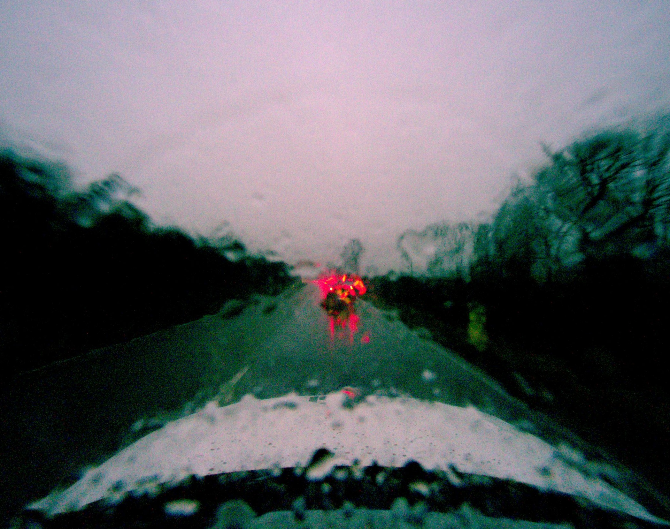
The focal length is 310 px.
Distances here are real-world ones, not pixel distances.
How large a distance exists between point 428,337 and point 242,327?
5.88m

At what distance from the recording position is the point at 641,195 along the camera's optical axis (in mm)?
27215

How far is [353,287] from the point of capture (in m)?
17.1

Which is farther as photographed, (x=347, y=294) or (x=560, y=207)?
(x=560, y=207)

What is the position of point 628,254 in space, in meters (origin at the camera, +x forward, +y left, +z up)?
(25.63, -23.84, 0.71)

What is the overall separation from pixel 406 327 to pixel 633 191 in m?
30.6

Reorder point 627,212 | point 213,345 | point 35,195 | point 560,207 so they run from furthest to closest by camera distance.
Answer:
1. point 560,207
2. point 627,212
3. point 35,195
4. point 213,345

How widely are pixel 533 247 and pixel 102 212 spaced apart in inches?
2451

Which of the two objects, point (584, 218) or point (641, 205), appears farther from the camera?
point (584, 218)

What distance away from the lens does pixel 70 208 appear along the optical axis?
13473 millimetres

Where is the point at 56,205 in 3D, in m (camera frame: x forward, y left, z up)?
(13.14, 11.90, 2.45)

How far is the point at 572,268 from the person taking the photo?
63.9ft

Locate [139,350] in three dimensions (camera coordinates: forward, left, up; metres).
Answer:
(6.86, 4.43, -1.93)

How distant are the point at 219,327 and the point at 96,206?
11.6m

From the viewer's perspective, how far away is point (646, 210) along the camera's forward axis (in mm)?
25790

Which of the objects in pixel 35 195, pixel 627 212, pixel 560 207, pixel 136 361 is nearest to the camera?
pixel 136 361

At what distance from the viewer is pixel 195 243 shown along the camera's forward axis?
79.8ft

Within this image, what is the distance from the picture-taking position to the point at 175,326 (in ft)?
35.0

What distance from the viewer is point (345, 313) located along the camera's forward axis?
658 inches

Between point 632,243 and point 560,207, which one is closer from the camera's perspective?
point 632,243

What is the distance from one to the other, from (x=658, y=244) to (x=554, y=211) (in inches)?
390

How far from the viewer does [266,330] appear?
965 cm

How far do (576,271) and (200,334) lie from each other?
21.3 metres
